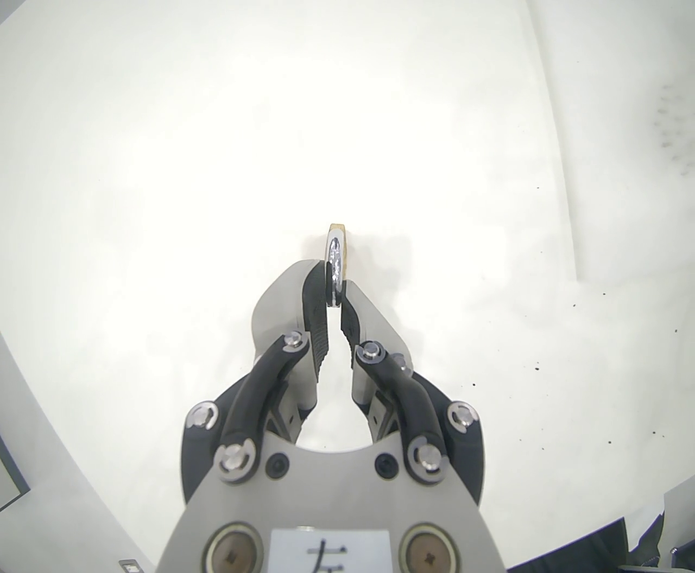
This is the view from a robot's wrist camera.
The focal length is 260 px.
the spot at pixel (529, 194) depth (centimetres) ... 15.8
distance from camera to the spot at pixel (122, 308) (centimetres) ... 18.7
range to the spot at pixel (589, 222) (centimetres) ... 15.6
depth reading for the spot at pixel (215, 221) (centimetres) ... 17.3
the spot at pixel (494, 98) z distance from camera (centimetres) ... 15.1
